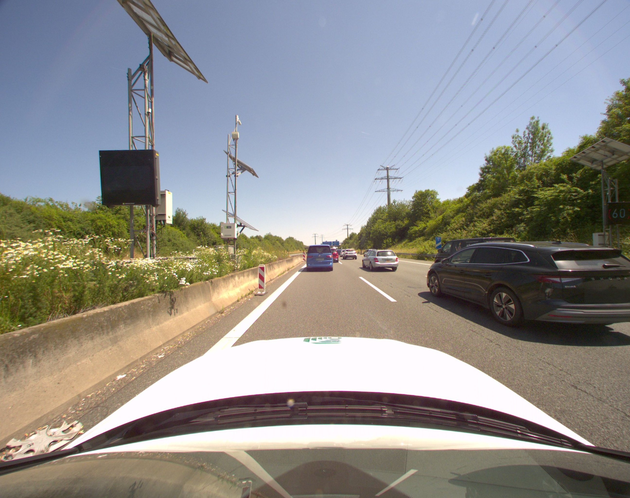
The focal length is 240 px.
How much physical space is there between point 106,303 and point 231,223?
21.9 feet

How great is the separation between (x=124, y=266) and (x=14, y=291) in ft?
3.63

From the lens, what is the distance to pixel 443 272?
6782 mm

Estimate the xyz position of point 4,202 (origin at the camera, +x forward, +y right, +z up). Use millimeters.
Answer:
(21920, -29241, 4154)

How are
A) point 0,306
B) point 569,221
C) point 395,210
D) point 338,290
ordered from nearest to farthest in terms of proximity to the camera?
point 0,306
point 338,290
point 569,221
point 395,210

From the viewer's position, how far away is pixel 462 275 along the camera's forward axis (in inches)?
228

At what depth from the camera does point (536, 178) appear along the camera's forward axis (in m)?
20.6

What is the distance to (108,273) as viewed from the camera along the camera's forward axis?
11.3ft

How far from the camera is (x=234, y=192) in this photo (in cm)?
1024

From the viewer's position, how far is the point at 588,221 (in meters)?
16.3

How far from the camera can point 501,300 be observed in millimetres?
4603

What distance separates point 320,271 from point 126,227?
104ft

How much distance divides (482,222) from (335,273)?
20.6 m

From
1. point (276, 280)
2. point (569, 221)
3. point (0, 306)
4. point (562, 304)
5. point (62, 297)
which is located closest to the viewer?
point (0, 306)

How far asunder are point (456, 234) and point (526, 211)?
28.6ft

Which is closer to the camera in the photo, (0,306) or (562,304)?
(0,306)

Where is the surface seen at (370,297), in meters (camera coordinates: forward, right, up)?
(7.33, 1.58, -1.53)

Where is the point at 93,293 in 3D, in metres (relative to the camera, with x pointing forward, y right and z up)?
(3.22, -3.09, -0.61)

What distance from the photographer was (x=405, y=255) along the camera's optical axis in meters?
36.5

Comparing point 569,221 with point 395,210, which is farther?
point 395,210

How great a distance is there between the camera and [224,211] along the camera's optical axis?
10.4 m

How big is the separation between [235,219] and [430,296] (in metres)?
7.88

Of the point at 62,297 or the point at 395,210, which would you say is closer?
the point at 62,297
